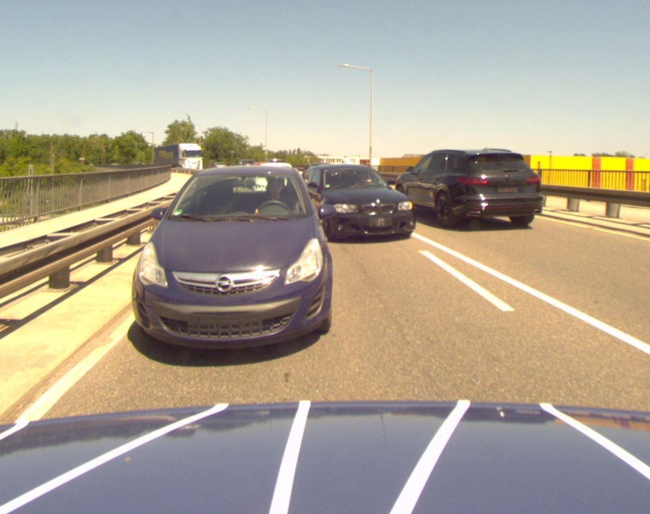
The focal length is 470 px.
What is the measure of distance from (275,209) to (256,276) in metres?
1.97

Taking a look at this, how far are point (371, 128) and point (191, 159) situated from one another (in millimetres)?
33025

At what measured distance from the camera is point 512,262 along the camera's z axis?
762 centimetres

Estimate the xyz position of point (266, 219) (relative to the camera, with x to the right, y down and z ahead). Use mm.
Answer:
(-677, -426, 5386)

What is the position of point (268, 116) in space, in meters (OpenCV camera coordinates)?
(-7.80, -19.21, 62.31)

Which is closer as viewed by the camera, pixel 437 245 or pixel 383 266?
pixel 383 266

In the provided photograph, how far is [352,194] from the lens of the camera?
9.28 metres

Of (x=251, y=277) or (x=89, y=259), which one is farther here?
(x=89, y=259)

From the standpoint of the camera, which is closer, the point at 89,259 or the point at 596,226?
the point at 89,259

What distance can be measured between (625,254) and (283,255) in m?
6.66

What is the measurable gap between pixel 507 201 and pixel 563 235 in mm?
1937

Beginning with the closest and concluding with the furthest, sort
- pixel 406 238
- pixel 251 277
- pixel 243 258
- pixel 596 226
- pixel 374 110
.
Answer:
pixel 251 277, pixel 243 258, pixel 406 238, pixel 596 226, pixel 374 110

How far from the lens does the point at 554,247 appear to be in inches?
337

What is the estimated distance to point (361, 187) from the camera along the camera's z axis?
10.4 metres

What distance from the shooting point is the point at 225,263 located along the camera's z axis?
12.5 ft

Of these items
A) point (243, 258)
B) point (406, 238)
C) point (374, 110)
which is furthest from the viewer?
point (374, 110)

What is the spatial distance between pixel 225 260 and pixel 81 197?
10.1 m

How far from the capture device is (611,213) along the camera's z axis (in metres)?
10.6

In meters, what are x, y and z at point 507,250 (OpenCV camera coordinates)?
(3.17, -0.14, 8.46)

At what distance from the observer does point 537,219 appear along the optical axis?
345 inches

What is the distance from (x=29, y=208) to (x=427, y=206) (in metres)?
8.58

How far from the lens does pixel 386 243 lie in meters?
9.23

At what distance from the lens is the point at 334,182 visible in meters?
11.4
